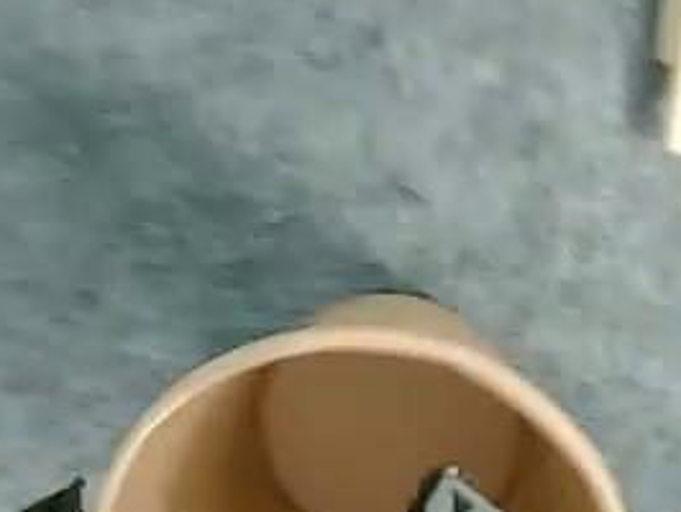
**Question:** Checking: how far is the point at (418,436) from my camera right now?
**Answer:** ~23.6 centimeters.

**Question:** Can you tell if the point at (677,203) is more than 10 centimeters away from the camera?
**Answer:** Yes.

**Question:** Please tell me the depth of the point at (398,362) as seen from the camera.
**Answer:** ~23.4 centimeters.

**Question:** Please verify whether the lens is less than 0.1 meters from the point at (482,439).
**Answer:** No.

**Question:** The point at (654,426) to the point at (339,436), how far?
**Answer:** ~6.0 centimeters.

